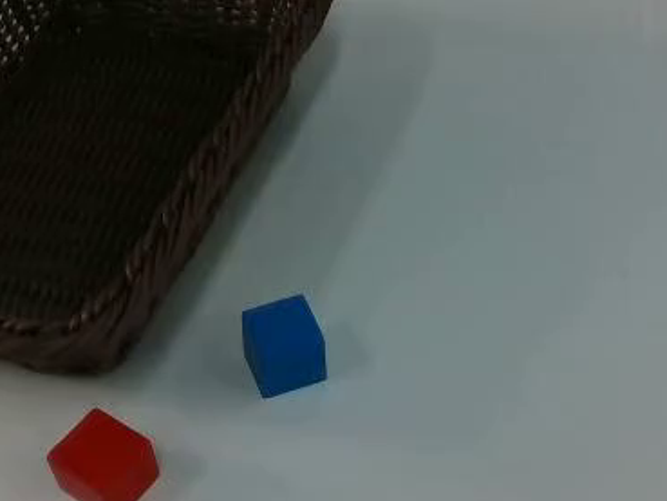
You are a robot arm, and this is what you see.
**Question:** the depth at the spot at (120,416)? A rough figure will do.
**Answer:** around 47 centimetres

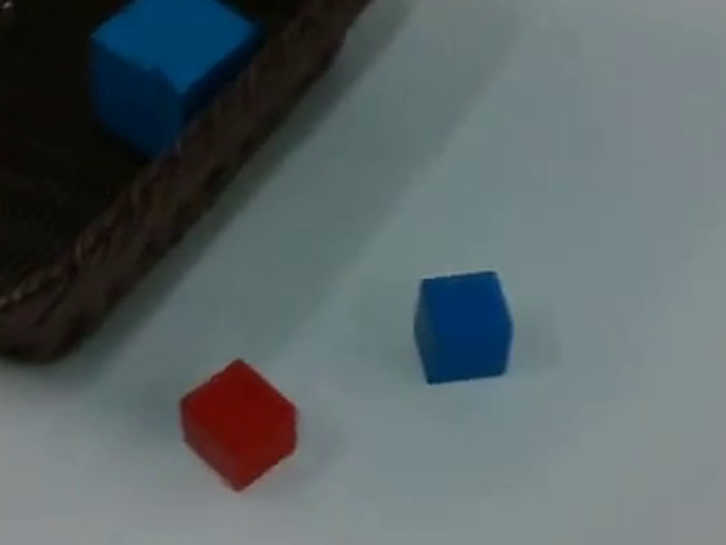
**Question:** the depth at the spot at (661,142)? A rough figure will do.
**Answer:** around 58 centimetres

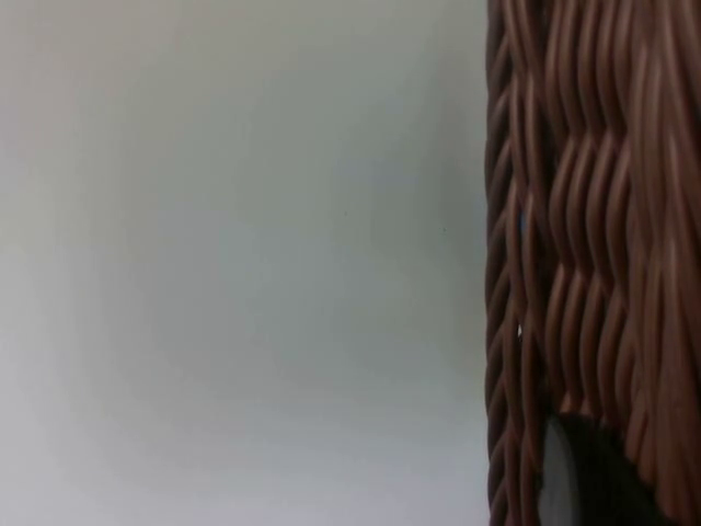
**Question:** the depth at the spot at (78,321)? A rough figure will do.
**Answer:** around 30 centimetres

